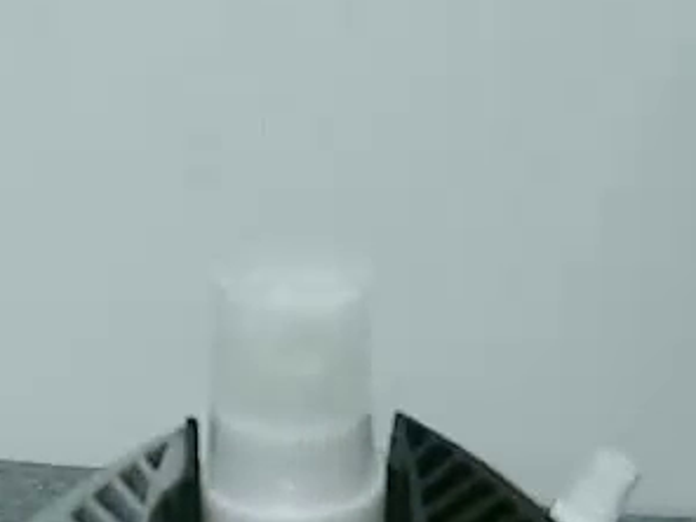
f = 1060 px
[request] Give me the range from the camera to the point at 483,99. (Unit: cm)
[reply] about 51.3 centimetres
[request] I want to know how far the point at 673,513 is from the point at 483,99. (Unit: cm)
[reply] about 28.3 centimetres
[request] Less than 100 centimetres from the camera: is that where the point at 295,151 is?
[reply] yes
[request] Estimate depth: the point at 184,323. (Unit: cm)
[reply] about 54.6 centimetres
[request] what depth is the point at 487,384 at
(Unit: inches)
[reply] about 22.8 inches
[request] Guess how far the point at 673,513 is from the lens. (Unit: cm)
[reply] about 62.8 centimetres
